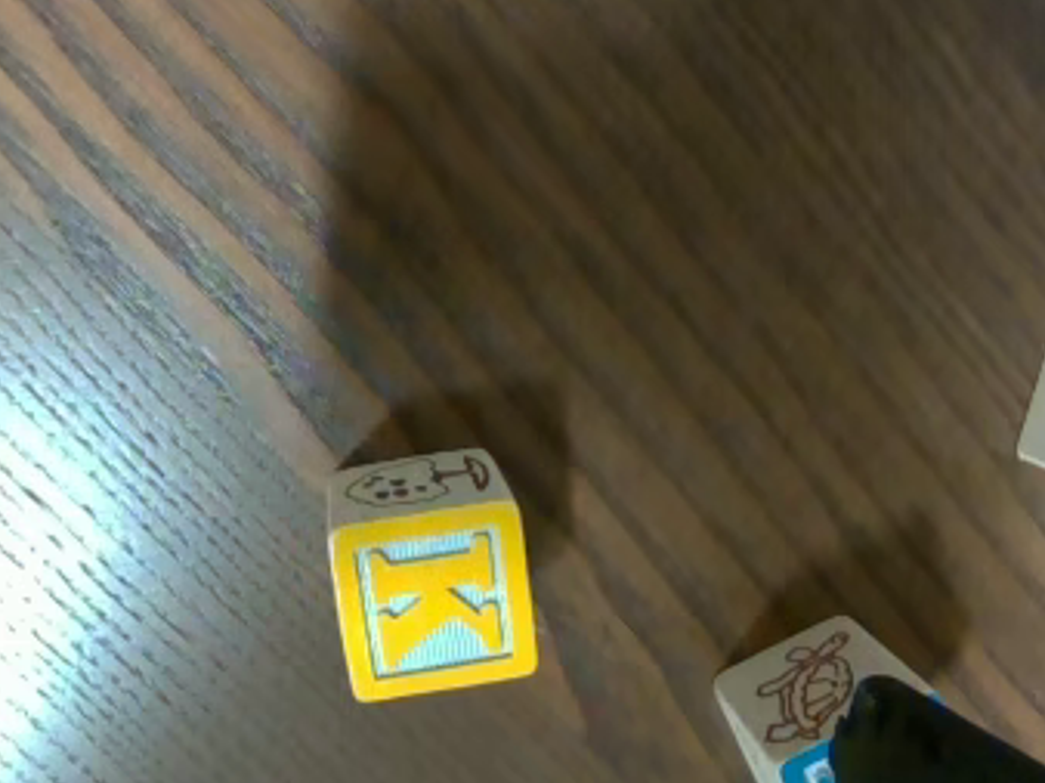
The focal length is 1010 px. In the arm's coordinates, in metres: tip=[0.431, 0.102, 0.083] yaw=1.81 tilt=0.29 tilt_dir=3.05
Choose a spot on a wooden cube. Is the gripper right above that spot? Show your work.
Wooden cube: pixel (428, 546)
Where the gripper would land: (353, 533)
Error right in the image ≈ 0.012 m
Error up in the image ≈ -0.002 m
Image right, in the arm's axes = (cos(yaw), sin(yaw)) = (cos(1.81), sin(1.81)) = (-0.237, 0.972)
Image up, in the arm's axes = (-sin(yaw), cos(yaw)) = (-0.972, -0.237)
Move = error right × image right + error up × image up = 0.012 × (-0.237, 0.972) + (-0.002) × (-0.972, -0.237) = (-0.001, 0.012) m
Target = tip + move = (0.431, 0.102) + (-0.001, 0.012) = (0.430, 0.114) m
Distance to move = √((-0.001)² + 0.012²) = 0.012 m
Lined up (within 0.02 m)? 0.012 < 0.02, so yes
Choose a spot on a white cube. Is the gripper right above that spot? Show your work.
White cube: pixel (783, 691)
Where the gripper would land: (353, 533)
Error right in the image ≈ 0.080 m
Error up in the image ≈ -0.037 m
Image right, in the arm's axes = (cos(yaw), sin(yaw)) = (cos(1.81), sin(1.81)) = (-0.237, 0.972)
Image up, in the arm's axes = (-sin(yaw), cos(yaw)) = (-0.972, -0.237)
Move = error right × image right + error up × image up = 0.080 × (-0.237, 0.972) + (-0.037) × (-0.972, -0.237) = (0.017, 0.087) m
Target = tip + move = (0.431, 0.102) + (0.017, 0.087) = (0.448, 0.189) m
Distance to move = √(0.017² + 0.087²) = 0.089 m
Lined up (within 0.02 m)? 0.089 ≥ 0.02, so no
